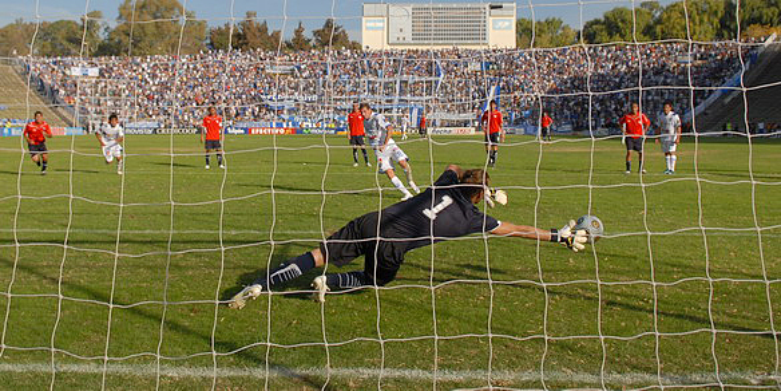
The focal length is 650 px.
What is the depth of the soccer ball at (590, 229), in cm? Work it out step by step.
Opposite edges: (578, 217), (599, 239)
Real size ≈ 28.5 cm
Apparent size = √((599 − 578)² + (239 − 217)²) = 30 px
Distance = focal length × real size ÷ apparent size = 650 × 28.5 ÷ 30 = 617.5 cm
